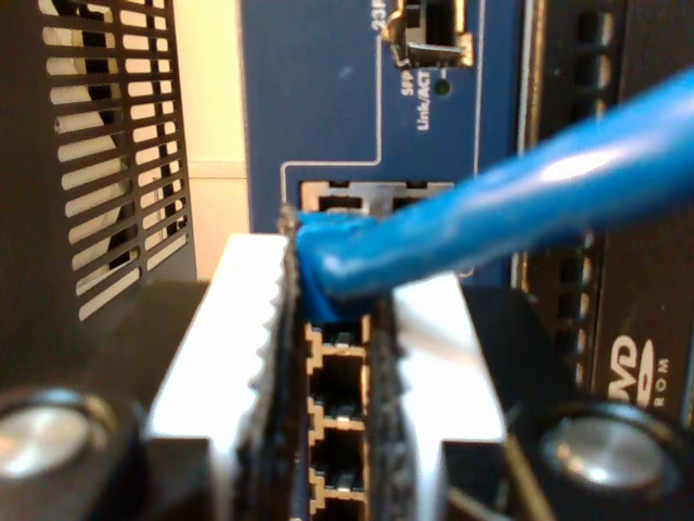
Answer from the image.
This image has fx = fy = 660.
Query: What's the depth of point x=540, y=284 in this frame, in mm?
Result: 104 mm
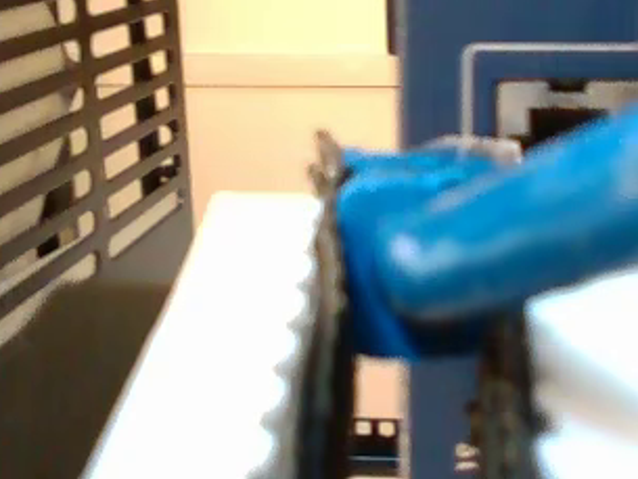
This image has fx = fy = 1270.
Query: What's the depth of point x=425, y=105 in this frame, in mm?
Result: 121 mm
